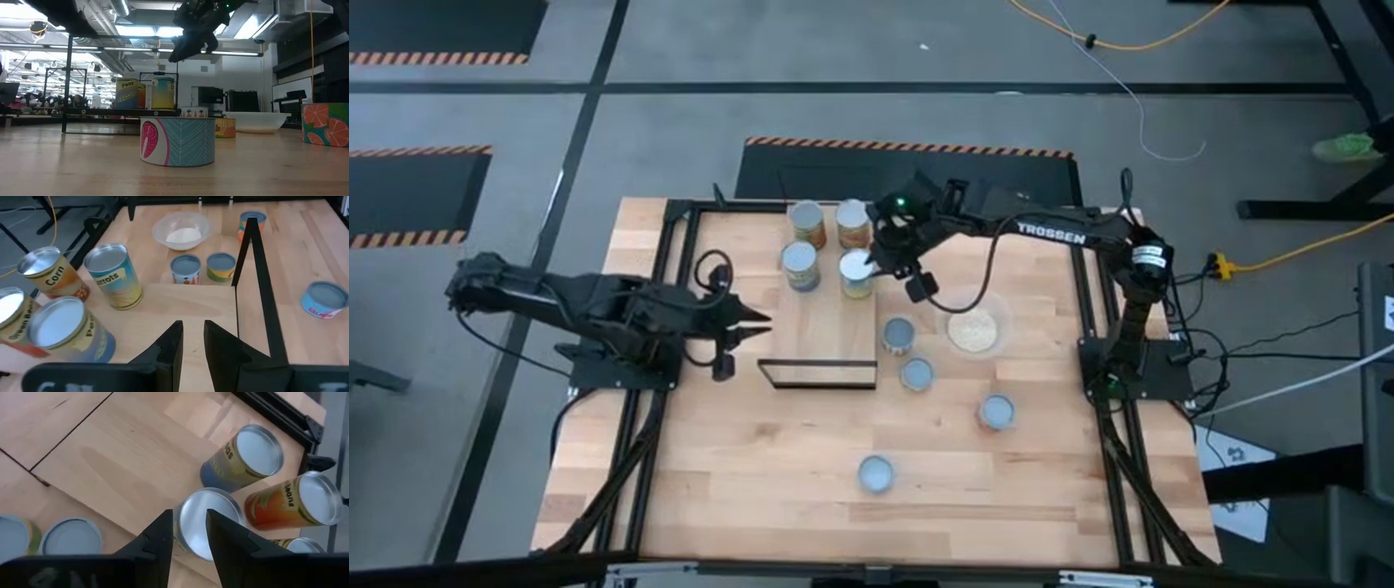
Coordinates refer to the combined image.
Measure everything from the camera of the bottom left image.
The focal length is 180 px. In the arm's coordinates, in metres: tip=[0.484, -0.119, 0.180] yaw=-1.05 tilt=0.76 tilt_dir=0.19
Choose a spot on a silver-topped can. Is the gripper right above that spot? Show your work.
Silver-topped can: at (195, 519)
Spot straight below the gripper: (150, 538)
Error right in the image ≈ 0.022 m
Error up in the image ≈ 0.009 m
Image right, in the arm's axes = (cos(yaw), sin(yaw)) = (cos(-1.05), sin(-1.05)) = (0.498, -0.867)
Image up, in the arm's axes = (-sin(yaw), cos(yaw)) = (0.867, 0.498)
Move = error right * image right + error up * image up = 0.022 * (0.498, -0.867) + 0.009 * (0.867, 0.498) = (0.019, -0.015) m
New position = tip + move = (0.484, -0.119) + (0.019, -0.015) = (0.503, -0.134) m
Length of the move = sqrt(0.019^2 + (-0.015)^2) = 0.024 m
Lined up (within 0.02 m)? 0.024 >= 0.02, so no
